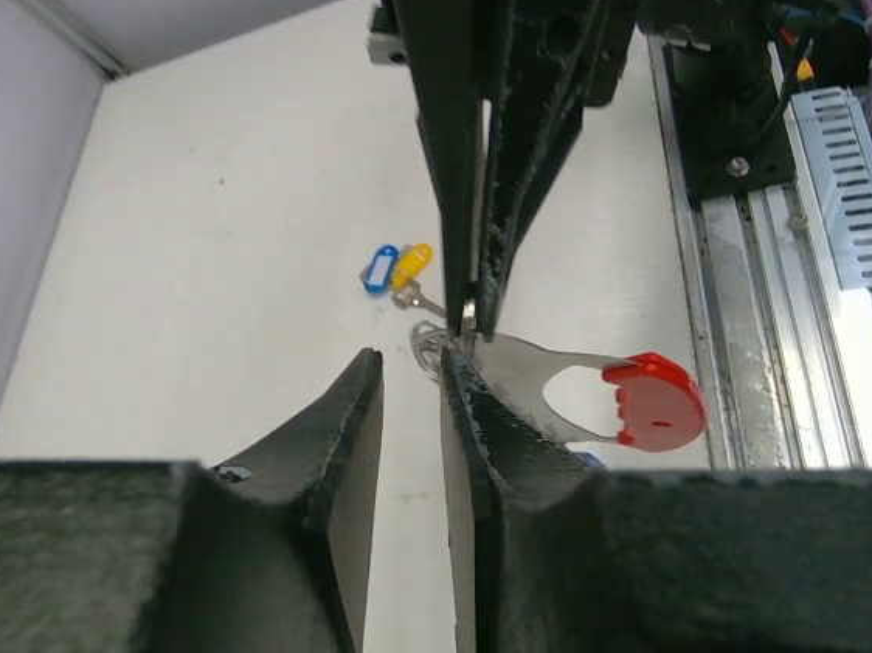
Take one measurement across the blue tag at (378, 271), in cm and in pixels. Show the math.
Actual size ≈ 4.6 cm
Opposite edges: (371, 294), (387, 245)
Apparent size = sqrt((387 - 371)^2 + (294 - 245)^2) = 52 px
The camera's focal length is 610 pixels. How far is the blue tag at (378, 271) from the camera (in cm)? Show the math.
Depth = focal length * actual size / apparent size = 610 * 4.6 / 52 = 54.0 cm
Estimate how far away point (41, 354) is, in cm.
66.9
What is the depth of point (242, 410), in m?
0.526
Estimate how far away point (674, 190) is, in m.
0.448
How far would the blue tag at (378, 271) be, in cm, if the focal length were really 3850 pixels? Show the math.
Depth = focal length * actual size / apparent size = 3850 * 4.6 / 52 = 340.6 cm
